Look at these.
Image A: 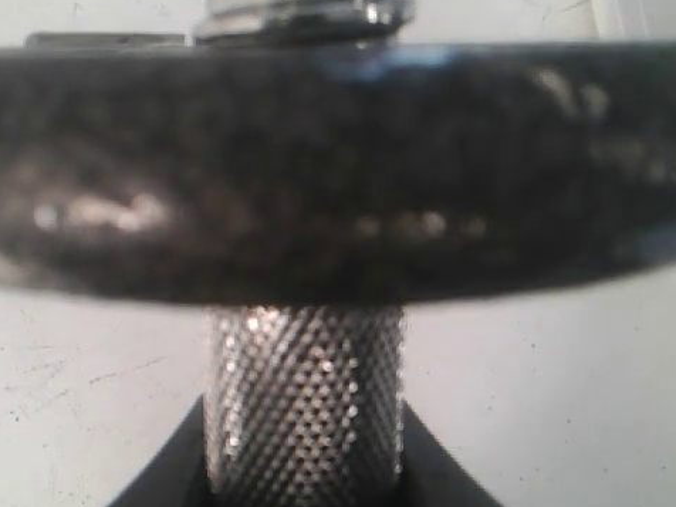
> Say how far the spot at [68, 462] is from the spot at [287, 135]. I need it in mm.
123
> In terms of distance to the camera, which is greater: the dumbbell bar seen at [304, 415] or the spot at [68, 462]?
spot at [68, 462]
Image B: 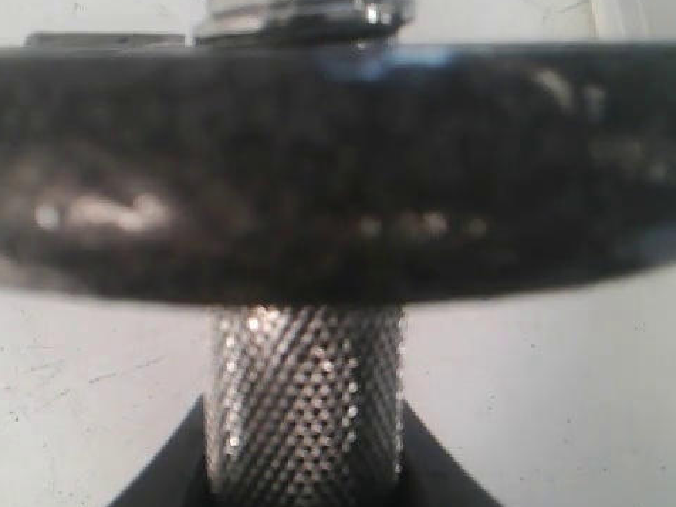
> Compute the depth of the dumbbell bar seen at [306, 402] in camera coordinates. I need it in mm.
81
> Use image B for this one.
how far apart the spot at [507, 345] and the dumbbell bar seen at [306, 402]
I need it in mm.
115
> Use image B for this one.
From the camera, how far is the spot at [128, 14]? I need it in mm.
175
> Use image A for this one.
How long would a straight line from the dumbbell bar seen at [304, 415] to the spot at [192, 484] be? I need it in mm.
16
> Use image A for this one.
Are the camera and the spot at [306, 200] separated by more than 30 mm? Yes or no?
yes
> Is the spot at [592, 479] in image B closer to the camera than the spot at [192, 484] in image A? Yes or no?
no
